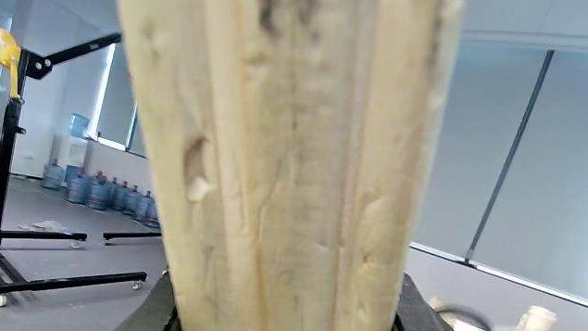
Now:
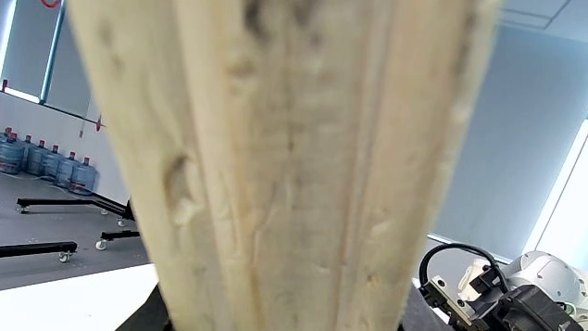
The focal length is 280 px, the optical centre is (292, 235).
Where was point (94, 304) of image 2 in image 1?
out of view
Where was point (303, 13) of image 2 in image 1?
moved
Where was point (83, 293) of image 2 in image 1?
out of view
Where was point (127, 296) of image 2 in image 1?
out of view
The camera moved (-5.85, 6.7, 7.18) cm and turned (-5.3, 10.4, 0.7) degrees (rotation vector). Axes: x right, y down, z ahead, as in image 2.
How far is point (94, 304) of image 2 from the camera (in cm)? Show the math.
Same point in image 1: out of view, so can't triangulate
Estimated depth ≈ 35.7 cm
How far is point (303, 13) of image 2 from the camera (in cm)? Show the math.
Same point in image 1: it moved, so can't triangulate
Estimated depth ≈ 3.9 cm
